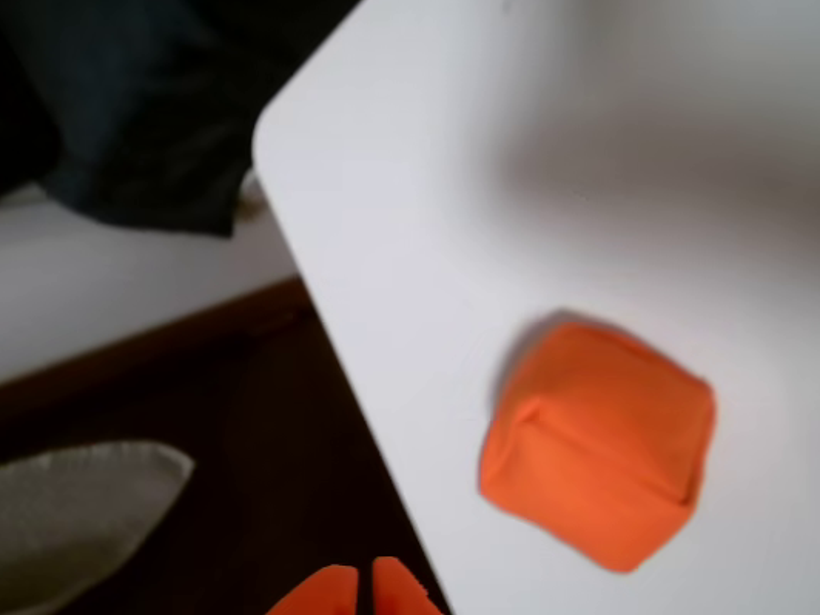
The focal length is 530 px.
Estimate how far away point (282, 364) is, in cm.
80.0
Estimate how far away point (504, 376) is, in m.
0.274
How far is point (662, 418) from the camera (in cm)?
19.5
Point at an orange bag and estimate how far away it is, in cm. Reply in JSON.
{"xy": [594, 455], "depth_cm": 18.9}
